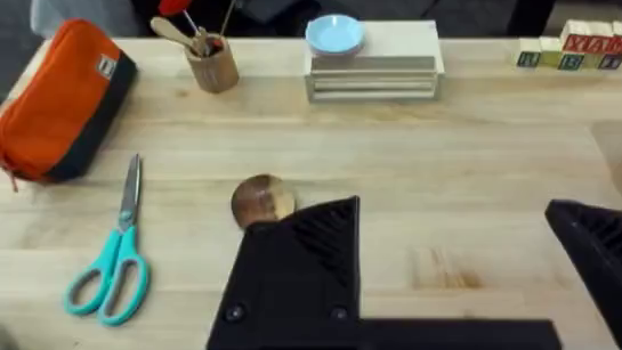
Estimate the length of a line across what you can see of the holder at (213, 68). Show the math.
True size ~ 5.7 cm
Opposite edges: (192, 72), (231, 56)
Size in the image = sqrt((231 - 192)**2 + (72 - 56)**2) = 42 px
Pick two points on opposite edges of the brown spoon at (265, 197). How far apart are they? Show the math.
True size ~ 6.7 cm
Opposite edges: (232, 207), (290, 191)
Size in the image = sqrt((290 - 232)**2 + (207 - 191)**2) = 60 px
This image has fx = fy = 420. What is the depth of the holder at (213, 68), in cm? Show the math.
Distance from the camera = focal length * true size / size in the image = 420 * 5.7 / 42 = 57.0 cm
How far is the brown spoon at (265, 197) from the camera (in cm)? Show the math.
Distance from the camera = focal length * true size / size in the image = 420 * 6.7 / 60 = 46.9 cm
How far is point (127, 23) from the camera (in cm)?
80.3
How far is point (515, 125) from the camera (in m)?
0.555
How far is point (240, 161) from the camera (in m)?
0.522
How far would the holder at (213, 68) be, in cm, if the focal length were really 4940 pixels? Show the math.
Distance from the camera = focal length * true size / size in the image = 4940 * 5.7 / 42 = 670.4 cm
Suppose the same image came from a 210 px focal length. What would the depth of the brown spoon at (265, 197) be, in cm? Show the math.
Distance from the camera = focal length * true size / size in the image = 210 * 6.7 / 60 = 23.4 cm
